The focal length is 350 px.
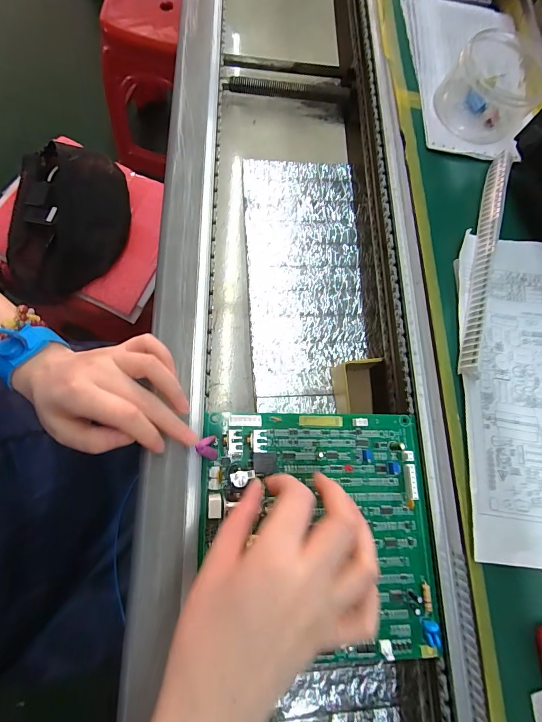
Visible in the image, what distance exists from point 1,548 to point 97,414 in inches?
5.61

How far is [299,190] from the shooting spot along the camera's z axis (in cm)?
47.1

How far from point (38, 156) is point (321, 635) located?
730mm

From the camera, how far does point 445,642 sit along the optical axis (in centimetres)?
29.8

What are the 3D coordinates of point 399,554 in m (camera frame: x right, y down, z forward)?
(0.102, 0.152, 0.306)

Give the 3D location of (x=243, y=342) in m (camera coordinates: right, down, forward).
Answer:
(-0.035, -0.026, 0.431)

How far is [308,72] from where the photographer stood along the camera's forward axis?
0.493m

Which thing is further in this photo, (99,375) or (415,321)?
(415,321)

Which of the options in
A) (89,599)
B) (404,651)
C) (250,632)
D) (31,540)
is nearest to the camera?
(250,632)

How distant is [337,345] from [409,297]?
0.111 meters

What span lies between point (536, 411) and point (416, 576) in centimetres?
17.6

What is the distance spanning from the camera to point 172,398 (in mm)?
256

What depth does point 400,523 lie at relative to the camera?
0.312 meters

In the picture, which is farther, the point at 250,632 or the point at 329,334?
the point at 329,334

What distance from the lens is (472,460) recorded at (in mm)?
309

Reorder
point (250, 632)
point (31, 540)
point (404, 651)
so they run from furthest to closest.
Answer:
point (31, 540), point (404, 651), point (250, 632)

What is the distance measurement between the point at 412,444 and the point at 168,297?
0.251 meters

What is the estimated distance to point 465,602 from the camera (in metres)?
0.291

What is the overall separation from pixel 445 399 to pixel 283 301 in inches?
8.16

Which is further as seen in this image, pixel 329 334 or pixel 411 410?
pixel 329 334

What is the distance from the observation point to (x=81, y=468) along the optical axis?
1.289 feet

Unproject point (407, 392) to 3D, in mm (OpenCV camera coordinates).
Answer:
(125, 26, 340)

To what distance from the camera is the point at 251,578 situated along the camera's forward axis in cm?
18.7
